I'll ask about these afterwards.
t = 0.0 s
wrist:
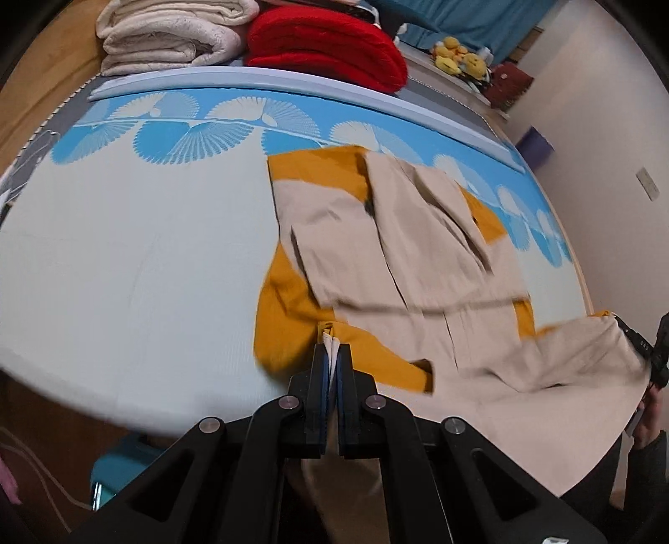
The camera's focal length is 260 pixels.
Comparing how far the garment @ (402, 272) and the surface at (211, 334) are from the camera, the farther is the garment @ (402, 272).
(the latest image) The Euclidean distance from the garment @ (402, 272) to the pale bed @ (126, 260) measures 40.0cm.
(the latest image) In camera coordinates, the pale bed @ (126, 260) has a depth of 27.3cm.
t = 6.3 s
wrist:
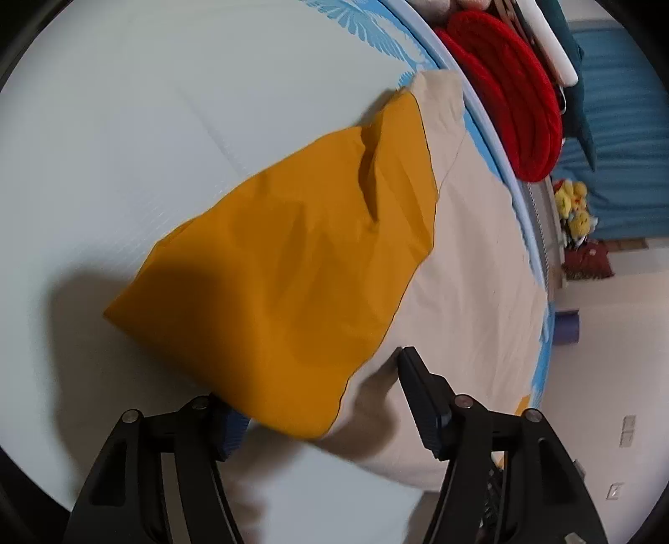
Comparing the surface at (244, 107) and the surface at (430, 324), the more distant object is the surface at (430, 324).
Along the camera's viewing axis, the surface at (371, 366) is 12.7cm out.
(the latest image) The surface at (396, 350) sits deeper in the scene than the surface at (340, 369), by 4.1cm.
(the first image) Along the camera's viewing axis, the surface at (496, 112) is 115.3cm out.
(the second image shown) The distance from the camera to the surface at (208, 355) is 7.4cm.
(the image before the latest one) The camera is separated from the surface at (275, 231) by 37.3cm.
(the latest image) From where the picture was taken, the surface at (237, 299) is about 8.0cm away.
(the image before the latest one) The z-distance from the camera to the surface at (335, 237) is 36.5cm.
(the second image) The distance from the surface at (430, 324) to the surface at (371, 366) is 5.8cm.
